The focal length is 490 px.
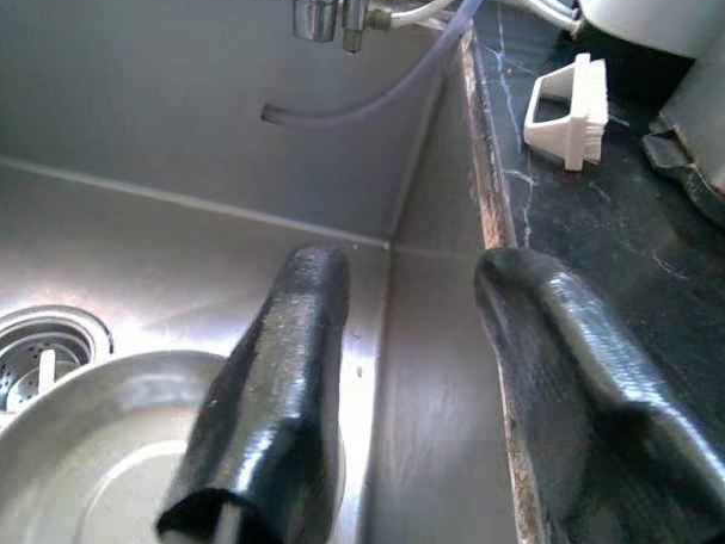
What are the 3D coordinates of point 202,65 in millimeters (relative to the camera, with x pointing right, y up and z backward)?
(-130, 169, -380)

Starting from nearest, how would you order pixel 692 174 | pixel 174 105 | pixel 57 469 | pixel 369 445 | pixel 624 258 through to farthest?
pixel 624 258, pixel 692 174, pixel 57 469, pixel 369 445, pixel 174 105

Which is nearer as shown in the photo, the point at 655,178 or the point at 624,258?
the point at 624,258

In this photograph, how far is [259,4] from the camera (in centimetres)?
34.3

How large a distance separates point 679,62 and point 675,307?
0.20m

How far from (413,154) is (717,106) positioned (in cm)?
22.1

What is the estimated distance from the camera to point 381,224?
46.4cm

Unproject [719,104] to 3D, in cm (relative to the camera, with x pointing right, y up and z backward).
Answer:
(16.3, 7.6, -21.3)

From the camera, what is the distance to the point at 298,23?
0.788 feet

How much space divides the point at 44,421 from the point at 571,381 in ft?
0.89

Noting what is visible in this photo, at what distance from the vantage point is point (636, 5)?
260 mm

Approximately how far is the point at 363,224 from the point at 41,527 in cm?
33.2

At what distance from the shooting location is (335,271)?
85mm

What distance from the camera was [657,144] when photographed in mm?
234

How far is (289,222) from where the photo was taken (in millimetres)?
480

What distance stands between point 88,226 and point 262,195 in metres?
0.16

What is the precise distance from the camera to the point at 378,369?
38.1 cm

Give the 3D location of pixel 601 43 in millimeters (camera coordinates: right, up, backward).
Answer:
(148, 142, -289)

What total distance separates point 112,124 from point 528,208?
39.9 centimetres

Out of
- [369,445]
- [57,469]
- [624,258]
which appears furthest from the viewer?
[369,445]

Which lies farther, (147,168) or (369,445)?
(147,168)

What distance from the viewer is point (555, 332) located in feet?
0.22
